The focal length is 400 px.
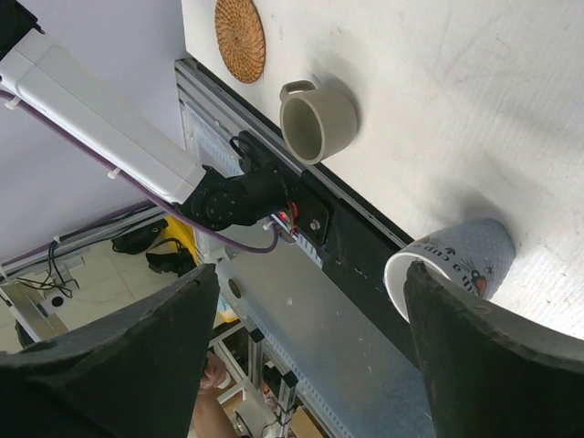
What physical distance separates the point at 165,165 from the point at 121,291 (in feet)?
9.43

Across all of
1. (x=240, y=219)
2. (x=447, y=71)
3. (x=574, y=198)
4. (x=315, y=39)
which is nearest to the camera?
(x=574, y=198)

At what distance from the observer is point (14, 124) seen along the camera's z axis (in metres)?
0.59

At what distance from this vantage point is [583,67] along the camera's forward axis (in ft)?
0.70

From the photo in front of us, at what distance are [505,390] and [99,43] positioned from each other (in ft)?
2.24

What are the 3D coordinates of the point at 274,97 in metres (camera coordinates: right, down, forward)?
(-0.021, -0.146, 0.476)

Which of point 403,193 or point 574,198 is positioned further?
point 403,193

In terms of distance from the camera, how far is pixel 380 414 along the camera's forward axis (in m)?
0.58

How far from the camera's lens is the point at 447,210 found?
332 millimetres

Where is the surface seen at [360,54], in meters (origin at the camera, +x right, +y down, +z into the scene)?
(0.061, -0.144, 0.342)

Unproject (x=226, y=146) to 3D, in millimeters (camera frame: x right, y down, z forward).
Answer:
(-103, -116, 636)

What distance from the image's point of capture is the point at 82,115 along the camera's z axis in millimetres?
376

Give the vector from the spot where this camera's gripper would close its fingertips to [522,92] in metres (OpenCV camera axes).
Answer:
(0.142, -0.101, 0.097)

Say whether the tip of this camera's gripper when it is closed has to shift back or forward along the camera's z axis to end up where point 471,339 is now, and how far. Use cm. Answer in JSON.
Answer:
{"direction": "back", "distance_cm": 6.5}

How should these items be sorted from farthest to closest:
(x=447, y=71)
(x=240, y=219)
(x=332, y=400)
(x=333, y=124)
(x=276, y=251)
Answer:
(x=332, y=400) → (x=276, y=251) → (x=240, y=219) → (x=333, y=124) → (x=447, y=71)

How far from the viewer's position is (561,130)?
9.29 inches

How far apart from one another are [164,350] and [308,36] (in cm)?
36.3

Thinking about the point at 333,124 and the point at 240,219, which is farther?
the point at 240,219

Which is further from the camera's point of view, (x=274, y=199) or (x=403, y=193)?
(x=274, y=199)

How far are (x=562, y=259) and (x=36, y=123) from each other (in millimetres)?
694

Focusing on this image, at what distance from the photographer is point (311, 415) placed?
2.813ft

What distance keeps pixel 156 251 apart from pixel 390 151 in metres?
2.99

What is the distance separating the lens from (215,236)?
1.712 feet

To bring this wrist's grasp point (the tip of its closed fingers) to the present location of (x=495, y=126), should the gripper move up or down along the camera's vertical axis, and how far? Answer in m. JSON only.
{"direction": "up", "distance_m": 0.084}

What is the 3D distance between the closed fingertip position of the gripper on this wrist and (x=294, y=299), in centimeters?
53.4

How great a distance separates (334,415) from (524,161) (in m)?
0.62

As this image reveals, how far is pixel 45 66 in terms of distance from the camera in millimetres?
350
